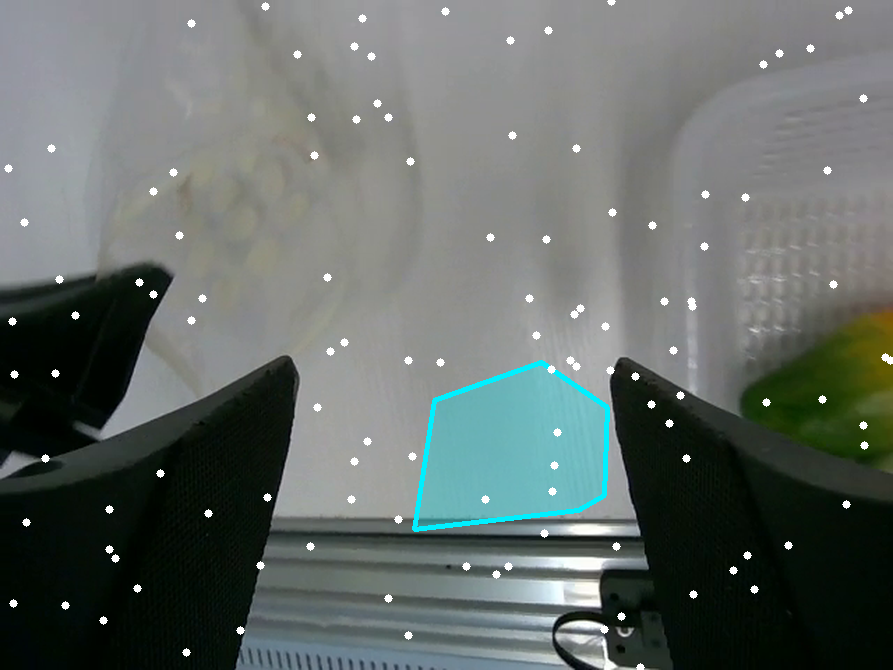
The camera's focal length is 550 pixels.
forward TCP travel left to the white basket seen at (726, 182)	8.1 inches
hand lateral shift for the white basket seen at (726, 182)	Right 6.7 inches
